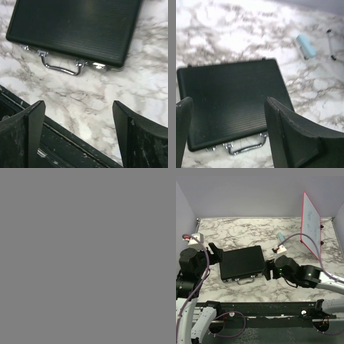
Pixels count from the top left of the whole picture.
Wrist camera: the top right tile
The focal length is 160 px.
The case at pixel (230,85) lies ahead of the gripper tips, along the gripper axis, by 0.18 m.
